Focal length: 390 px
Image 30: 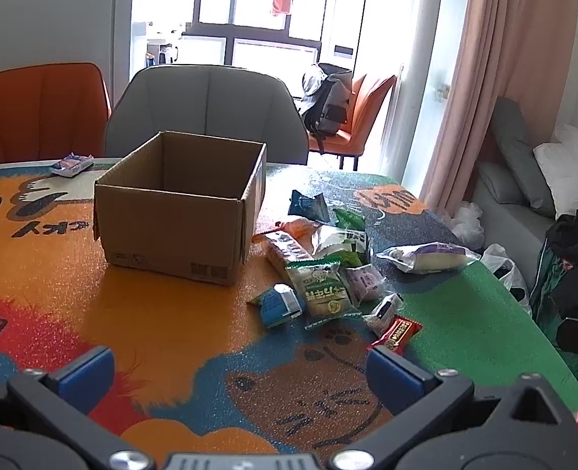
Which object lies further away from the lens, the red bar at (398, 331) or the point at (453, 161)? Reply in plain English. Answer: My answer is the point at (453, 161).
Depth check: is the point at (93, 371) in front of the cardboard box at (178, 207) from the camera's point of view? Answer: yes
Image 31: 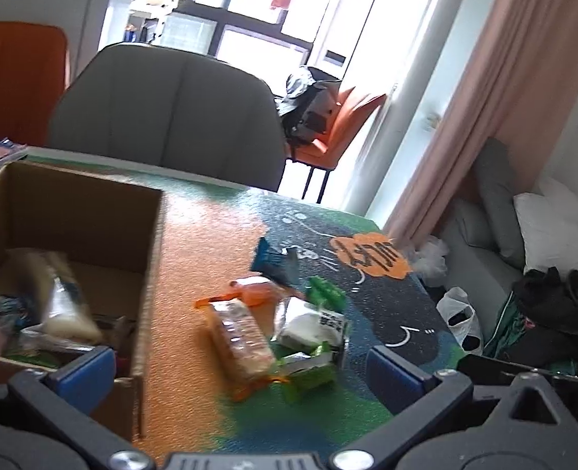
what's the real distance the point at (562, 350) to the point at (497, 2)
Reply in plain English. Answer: Looks like 160.0 centimetres.
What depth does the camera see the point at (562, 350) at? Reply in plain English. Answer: Roughly 124.5 centimetres.
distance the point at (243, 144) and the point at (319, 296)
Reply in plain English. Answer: It comes to 43.9 centimetres.
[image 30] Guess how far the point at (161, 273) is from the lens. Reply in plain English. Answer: Depth: 38.8 centimetres.
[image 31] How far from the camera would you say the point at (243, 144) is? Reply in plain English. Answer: Somewhere near 73.9 centimetres.
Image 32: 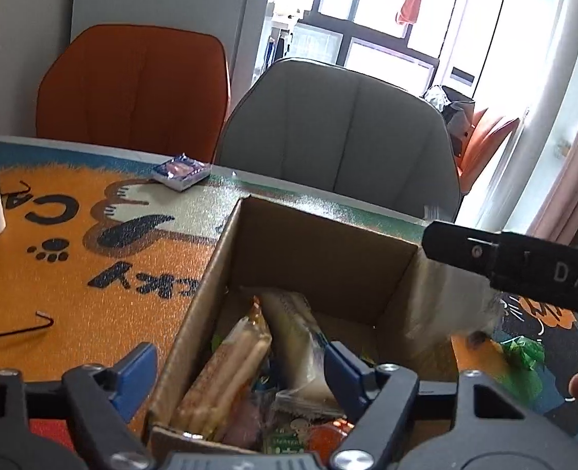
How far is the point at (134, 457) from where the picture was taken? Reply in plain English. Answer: About 5.7 centimetres from the camera.
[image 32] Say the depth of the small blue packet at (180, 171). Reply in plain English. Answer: About 47.7 centimetres from the camera.
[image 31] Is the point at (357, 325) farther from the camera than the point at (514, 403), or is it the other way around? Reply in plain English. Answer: Looks like the point at (357, 325).
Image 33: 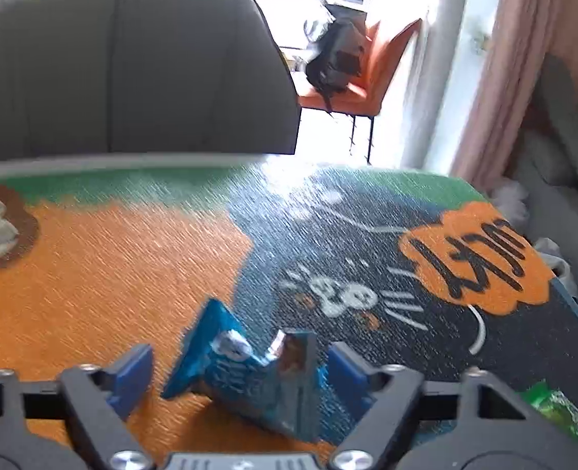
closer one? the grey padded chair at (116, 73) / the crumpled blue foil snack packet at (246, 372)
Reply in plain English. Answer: That would be the crumpled blue foil snack packet.
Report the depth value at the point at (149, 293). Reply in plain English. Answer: 18.6 centimetres, roughly.
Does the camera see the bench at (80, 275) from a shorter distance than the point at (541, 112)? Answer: yes
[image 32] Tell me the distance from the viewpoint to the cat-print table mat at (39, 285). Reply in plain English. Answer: About 28.1 centimetres.
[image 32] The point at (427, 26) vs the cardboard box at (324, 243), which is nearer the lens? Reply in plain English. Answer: The closer one is the cardboard box at (324, 243).
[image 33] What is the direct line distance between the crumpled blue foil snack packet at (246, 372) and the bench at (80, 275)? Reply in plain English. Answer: 11.7 centimetres
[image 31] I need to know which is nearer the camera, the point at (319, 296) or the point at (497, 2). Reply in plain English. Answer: Pretty sure it's the point at (319, 296).
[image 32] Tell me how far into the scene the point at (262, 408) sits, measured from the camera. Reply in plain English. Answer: About 21.4 centimetres.
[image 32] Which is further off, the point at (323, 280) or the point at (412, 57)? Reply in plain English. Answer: The farther one is the point at (412, 57).
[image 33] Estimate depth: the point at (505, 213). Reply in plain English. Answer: That's 149.6 centimetres.
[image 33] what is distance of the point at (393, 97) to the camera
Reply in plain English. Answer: Its depth is about 175.4 centimetres.
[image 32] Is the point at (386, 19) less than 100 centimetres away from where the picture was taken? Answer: no
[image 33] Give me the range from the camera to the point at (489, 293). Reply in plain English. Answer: 22.9 centimetres from the camera.
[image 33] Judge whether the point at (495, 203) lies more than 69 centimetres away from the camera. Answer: yes
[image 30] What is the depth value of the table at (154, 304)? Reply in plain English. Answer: About 35.1 centimetres.
